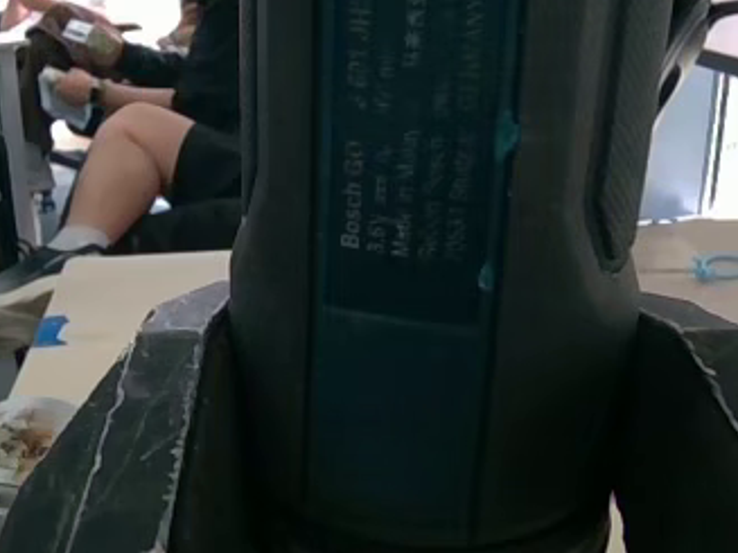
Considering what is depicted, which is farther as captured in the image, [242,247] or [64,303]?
[64,303]

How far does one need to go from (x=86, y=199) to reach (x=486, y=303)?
54.11 inches

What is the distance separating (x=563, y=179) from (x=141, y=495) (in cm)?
3.7

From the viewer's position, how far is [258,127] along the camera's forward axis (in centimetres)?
7.0

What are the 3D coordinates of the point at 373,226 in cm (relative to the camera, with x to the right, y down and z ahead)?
(0.0, -0.4, 6.8)

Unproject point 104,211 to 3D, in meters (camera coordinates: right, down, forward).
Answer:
(-0.402, -0.102, 1.356)

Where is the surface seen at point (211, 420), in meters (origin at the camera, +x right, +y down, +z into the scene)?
(-0.012, 0.011, 0.071)

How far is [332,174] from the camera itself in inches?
2.66

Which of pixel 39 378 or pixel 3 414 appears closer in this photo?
pixel 3 414

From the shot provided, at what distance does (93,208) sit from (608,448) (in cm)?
134.7

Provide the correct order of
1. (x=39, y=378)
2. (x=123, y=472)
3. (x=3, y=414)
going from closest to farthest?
(x=123, y=472) < (x=3, y=414) < (x=39, y=378)

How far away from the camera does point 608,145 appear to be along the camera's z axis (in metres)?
0.067

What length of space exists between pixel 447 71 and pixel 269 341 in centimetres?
2.8

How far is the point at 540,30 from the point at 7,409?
27.2 cm

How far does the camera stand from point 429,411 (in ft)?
0.244

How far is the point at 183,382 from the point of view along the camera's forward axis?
7.1 cm

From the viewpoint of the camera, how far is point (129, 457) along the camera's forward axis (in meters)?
0.064

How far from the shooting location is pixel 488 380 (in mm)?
72

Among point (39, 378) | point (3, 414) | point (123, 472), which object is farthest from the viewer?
point (39, 378)

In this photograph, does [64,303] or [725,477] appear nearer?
[725,477]

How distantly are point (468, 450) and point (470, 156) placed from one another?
0.083 feet

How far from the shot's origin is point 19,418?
0.286 m

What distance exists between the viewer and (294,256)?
72 millimetres
